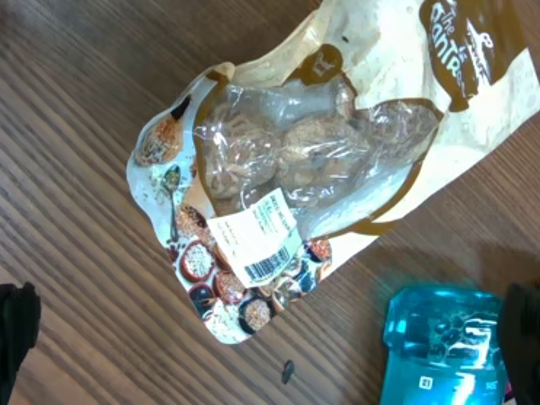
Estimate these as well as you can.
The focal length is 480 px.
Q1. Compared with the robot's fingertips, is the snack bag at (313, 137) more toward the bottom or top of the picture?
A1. Top

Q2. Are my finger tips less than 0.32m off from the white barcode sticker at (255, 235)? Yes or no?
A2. Yes

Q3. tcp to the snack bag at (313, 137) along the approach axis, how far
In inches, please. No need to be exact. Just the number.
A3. 5

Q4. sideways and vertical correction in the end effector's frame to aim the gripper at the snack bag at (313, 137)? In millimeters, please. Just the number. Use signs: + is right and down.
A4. 22, 21

